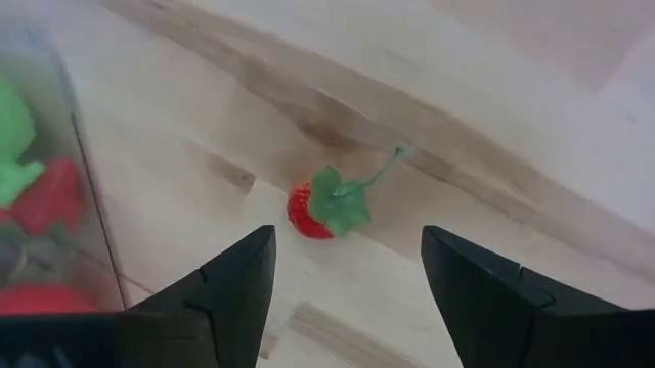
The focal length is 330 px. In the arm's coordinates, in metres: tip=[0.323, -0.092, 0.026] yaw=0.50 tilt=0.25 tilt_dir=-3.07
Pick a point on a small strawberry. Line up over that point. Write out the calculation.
Small strawberry: at (325, 204)
Spot straight below the gripper: (369, 208)
Gap right in the image ≈ -0.017 m
Gap up in the image ≈ 0.002 m
Image right, in the arm's axes = (cos(yaw), sin(yaw)) = (cos(0.50), sin(0.50)) = (0.878, 0.479)
Image up, in the arm's axes = (-sin(yaw), cos(yaw)) = (-0.479, 0.878)
Move = gap right · image right + gap up · image up = -0.017 · (0.878, 0.479) + 0.002 · (-0.479, 0.878) = (-0.016, -0.006) m
Target = tip + move = (0.323, -0.092) + (-0.016, -0.006) = (0.307, -0.098) m
Distance to move = √((-0.016)² + (-0.006)²) = 0.017 m
Lined up to begin with (within 0.02 m)? 0.017 < 0.02, so yes
